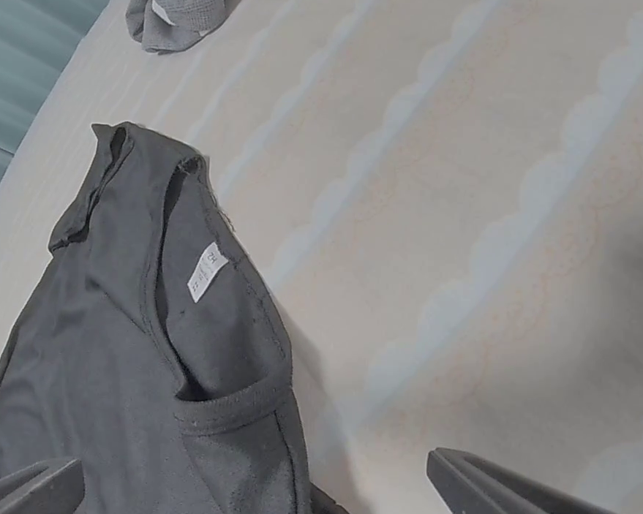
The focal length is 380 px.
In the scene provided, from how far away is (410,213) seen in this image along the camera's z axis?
154 millimetres

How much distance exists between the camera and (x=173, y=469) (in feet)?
0.56

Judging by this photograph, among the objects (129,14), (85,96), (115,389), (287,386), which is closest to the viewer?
(287,386)

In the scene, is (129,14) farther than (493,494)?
Yes

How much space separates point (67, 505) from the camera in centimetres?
6.7

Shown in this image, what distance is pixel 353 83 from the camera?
7.64 inches

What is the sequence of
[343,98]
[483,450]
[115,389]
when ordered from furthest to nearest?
[115,389], [343,98], [483,450]

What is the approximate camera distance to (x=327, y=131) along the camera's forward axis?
19.4 cm

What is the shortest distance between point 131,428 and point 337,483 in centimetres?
14.2

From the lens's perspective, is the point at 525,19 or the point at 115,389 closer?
the point at 525,19

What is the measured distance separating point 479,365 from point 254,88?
21.5 cm

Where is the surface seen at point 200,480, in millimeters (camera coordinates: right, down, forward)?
(-56, 109, 160)

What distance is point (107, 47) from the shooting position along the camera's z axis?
1.965ft

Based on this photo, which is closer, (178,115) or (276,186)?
(276,186)

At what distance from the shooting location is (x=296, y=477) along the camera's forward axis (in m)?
0.12

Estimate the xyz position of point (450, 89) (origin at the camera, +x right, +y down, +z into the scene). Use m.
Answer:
(0.059, -0.074, 0.161)

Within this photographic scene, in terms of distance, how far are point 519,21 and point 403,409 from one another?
17.1 centimetres

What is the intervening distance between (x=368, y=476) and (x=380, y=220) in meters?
0.10

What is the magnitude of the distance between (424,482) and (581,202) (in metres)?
0.11

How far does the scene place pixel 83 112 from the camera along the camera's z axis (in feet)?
1.70

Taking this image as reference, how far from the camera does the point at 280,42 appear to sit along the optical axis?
0.24 meters

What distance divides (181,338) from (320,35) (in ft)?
0.67

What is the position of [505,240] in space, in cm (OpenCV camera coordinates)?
(6.5, -0.6, 13.1)
